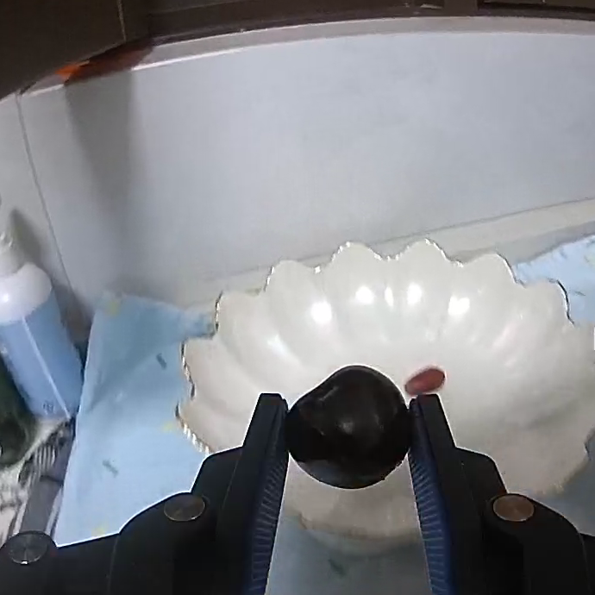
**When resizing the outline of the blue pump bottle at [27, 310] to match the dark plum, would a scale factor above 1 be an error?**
yes

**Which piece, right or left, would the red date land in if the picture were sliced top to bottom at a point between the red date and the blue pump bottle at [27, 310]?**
right

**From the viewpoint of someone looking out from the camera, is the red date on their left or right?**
right

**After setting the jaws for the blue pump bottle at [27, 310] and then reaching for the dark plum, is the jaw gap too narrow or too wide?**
too wide

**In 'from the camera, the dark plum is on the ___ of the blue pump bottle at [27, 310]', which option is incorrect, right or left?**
left

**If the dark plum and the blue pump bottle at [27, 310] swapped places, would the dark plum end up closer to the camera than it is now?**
no

